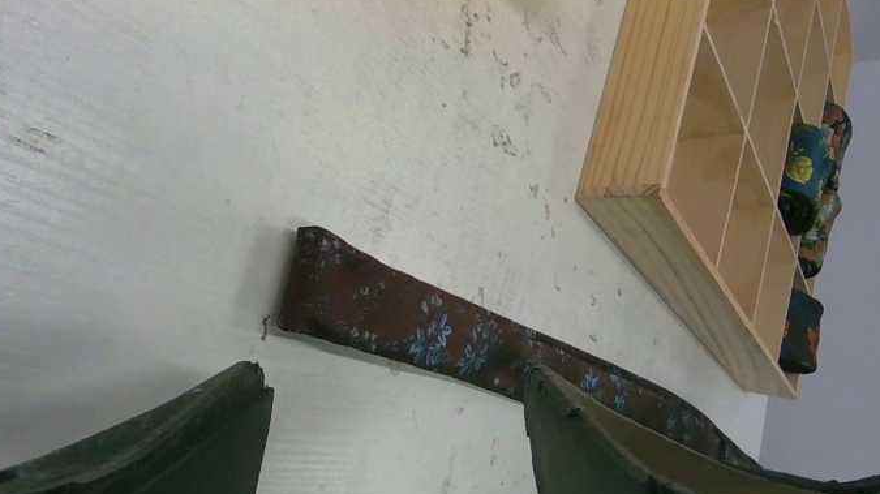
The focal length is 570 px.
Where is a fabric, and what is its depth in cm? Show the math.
Pixel: (797, 361)
Edges: (796, 373), (809, 296)
Size in pixels = √((809 - 796)² + (373 - 296)²) = 78 px
Real size ≈ 7.8 cm
Distance from the camera = focal length · real size / size in pixels = 570 · 7.8 / 78 = 57.0 cm
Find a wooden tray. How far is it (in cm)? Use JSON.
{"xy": [652, 198], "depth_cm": 29.8}
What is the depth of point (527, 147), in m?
0.290
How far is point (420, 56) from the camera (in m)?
0.230
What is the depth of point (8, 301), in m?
0.138
